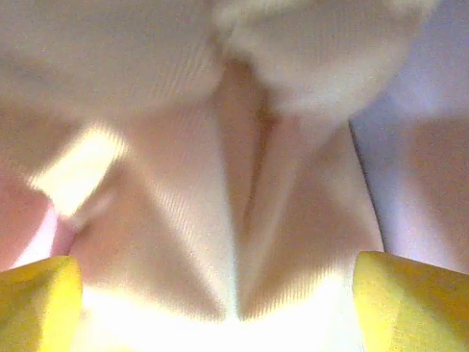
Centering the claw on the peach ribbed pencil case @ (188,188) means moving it 0.007m left and 0.015m up.
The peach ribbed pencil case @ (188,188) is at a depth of 0.100m.
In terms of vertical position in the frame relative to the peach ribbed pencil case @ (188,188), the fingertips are further down.
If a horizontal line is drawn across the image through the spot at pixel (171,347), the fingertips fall above it.
